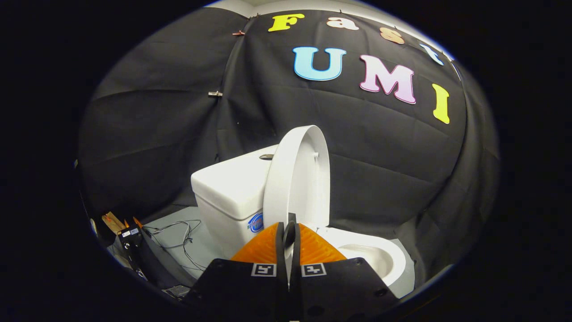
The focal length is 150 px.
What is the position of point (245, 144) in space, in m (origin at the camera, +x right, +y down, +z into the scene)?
(-0.290, -0.166, 0.914)

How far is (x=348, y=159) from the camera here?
28.29 inches

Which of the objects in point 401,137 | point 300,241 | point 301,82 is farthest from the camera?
point 301,82

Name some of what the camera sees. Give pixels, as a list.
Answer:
- white tank [227,187]
- flush button [267,157]
- white toilet lid [297,179]

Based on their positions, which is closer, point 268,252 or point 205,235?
point 268,252

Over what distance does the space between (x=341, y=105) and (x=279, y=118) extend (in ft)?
1.104

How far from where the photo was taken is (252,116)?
812 mm

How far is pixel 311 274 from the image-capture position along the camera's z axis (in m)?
0.059

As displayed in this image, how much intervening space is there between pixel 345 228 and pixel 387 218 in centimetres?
30.0

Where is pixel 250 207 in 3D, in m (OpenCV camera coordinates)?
(-0.044, 0.052, 0.152)

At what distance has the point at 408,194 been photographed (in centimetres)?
66.4

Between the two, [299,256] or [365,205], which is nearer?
[299,256]

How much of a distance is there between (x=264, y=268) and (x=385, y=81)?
932 mm

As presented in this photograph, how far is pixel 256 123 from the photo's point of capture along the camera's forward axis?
82.3cm

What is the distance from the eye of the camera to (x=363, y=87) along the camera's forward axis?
582mm

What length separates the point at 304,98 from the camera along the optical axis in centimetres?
68.7

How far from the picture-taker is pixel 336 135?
69.9cm

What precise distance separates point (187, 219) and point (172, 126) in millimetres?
710
